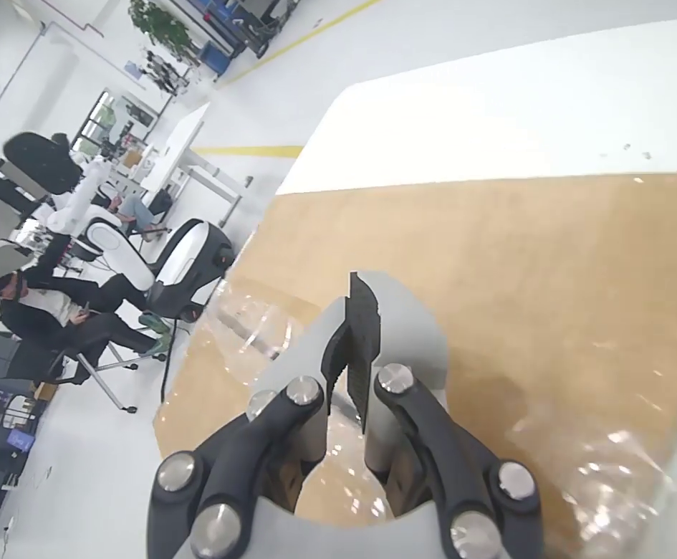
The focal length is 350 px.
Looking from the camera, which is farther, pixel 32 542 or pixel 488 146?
pixel 32 542

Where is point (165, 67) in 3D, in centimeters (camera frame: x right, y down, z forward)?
(-281.6, -343.7, 565.9)

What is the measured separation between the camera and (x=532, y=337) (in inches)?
4.32

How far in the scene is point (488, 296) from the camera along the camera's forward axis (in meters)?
0.13

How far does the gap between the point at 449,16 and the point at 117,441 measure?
336.5 cm

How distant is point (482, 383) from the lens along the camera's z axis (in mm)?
116

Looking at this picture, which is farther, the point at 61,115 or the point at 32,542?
the point at 61,115

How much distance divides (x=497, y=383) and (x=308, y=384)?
68 mm

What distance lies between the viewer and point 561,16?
1249 millimetres

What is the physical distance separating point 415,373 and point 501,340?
4.4 centimetres

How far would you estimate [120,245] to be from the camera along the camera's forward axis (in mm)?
2003

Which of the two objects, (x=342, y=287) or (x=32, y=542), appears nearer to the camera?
(x=342, y=287)

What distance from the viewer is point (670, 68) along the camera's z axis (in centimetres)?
26.6

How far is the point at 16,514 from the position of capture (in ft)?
11.20

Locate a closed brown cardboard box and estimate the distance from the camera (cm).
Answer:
(552,278), 11.3 cm

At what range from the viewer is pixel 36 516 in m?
2.92

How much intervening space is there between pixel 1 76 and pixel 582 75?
26.439 ft

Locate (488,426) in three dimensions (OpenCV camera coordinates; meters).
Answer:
(0.049, 0.049, 0.108)
